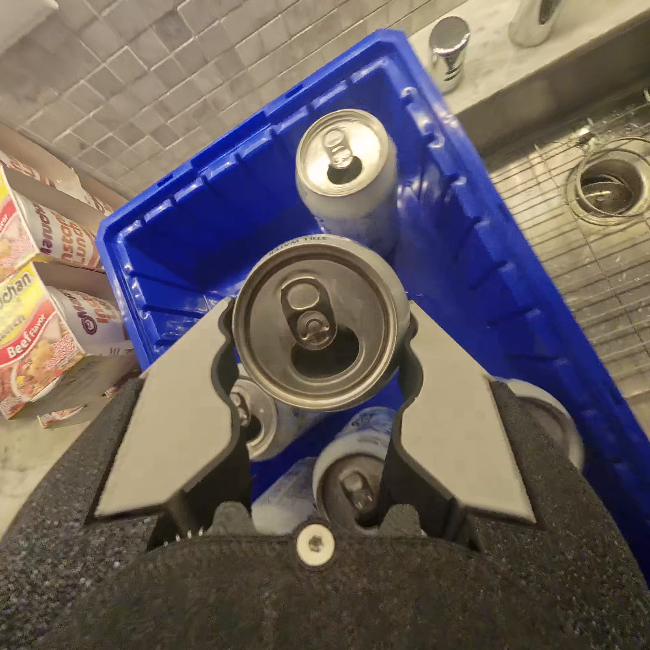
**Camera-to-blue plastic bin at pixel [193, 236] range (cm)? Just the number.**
31.2

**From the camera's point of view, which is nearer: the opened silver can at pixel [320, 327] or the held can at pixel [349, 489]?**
opened silver can

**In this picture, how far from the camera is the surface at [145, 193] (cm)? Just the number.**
26.2

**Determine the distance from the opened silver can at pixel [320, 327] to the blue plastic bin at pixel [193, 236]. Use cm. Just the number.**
25.3

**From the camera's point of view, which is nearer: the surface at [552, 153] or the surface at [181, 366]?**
surface at [181, 366]

